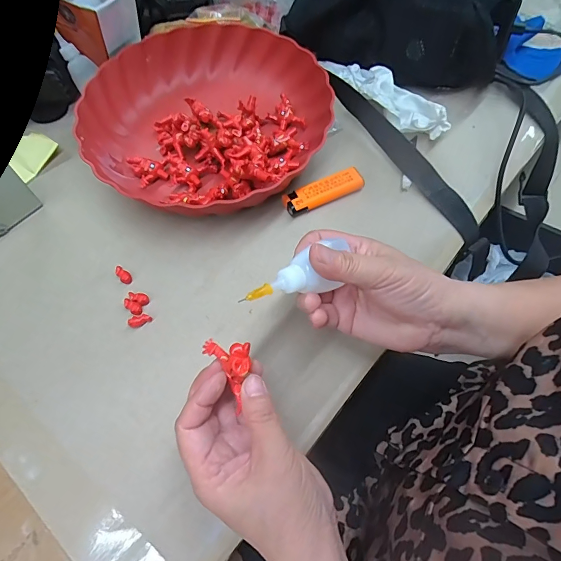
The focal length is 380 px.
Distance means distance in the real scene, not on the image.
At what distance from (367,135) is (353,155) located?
26 mm

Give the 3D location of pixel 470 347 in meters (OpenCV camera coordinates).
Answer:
(0.140, 0.050, 0.277)

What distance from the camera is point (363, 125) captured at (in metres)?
0.411

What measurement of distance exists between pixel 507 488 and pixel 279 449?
0.116 m

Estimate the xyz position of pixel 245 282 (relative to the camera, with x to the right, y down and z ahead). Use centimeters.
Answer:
(-3.1, 0.2, 33.2)

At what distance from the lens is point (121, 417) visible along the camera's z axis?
0.277 meters

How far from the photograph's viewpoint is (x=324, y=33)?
43.4 centimetres

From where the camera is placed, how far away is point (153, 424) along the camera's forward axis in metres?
0.275

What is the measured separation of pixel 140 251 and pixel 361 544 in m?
0.337

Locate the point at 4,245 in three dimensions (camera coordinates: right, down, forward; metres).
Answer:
(-0.252, -0.032, 0.344)

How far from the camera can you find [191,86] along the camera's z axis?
449 mm

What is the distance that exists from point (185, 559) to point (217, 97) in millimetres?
450

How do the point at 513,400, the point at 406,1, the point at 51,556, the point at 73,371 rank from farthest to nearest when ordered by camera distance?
1. the point at 406,1
2. the point at 73,371
3. the point at 51,556
4. the point at 513,400

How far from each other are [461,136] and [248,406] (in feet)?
1.216

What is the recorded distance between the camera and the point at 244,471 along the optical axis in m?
0.219

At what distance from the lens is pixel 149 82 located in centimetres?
43.2

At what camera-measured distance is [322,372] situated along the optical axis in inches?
11.88

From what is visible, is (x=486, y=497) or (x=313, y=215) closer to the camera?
(x=486, y=497)

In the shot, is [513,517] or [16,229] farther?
[16,229]

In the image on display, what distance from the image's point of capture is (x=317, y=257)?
229 millimetres

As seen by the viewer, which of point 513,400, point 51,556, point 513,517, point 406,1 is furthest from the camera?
point 406,1

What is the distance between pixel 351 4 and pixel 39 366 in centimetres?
46.6

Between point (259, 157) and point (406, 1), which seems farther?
point (406, 1)
